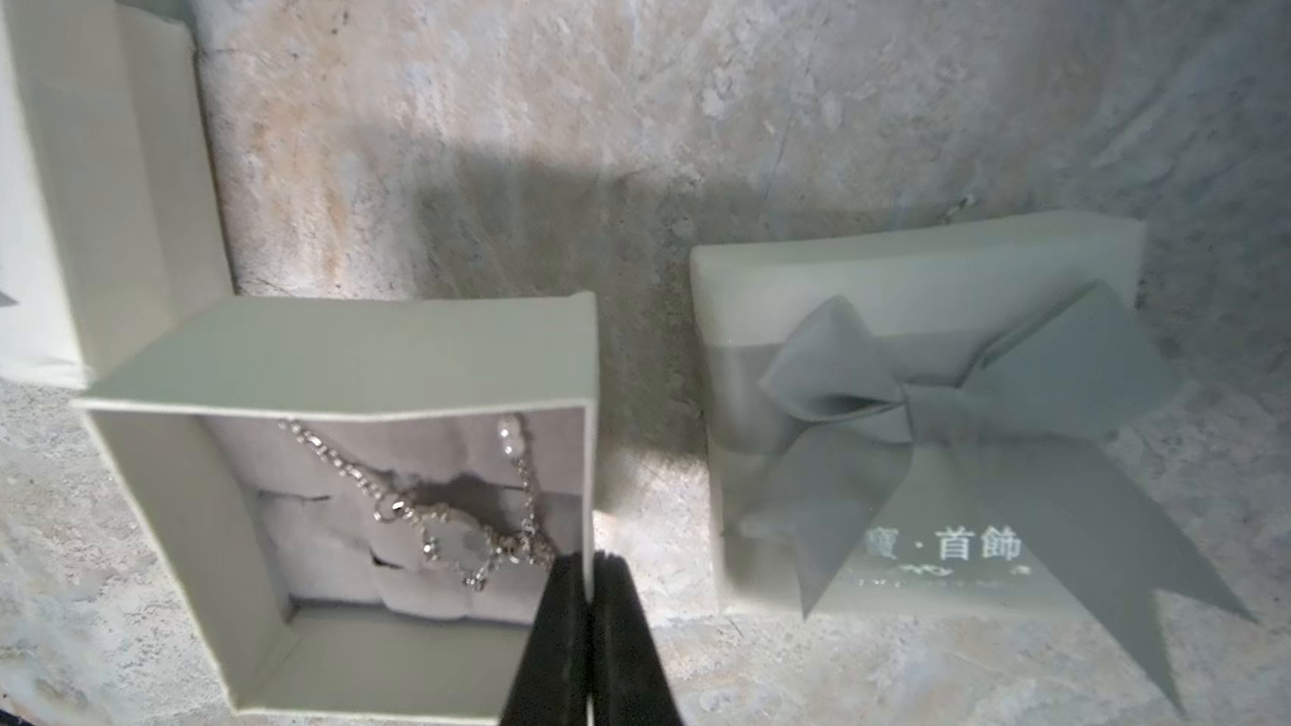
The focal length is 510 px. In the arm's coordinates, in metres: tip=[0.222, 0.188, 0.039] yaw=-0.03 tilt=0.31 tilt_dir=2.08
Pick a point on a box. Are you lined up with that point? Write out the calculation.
Box: pixel (68, 202)
Spot straight below the gripper: (607, 479)
Gap right in the image ≈ -0.104 m
Gap up in the image ≈ 0.065 m
Image right, in the arm's axes = (cos(yaw), sin(yaw)) = (cos(-0.03), sin(-0.03)) = (1.000, -0.030)
Image up, in the arm's axes = (-sin(yaw), cos(yaw)) = (0.030, 1.000)
Move = gap right × image right + gap up × image up = -0.104 × (1.000, -0.030) + 0.065 × (0.030, 1.000) = (-0.102, 0.068) m
Target = tip + move = (0.222, 0.188) + (-0.102, 0.068) = (0.120, 0.256) m
Length of the move = √((-0.102)² + 0.068²) = 0.123 m
Lined up (within 0.02 m)? 0.123 ≥ 0.02, so no
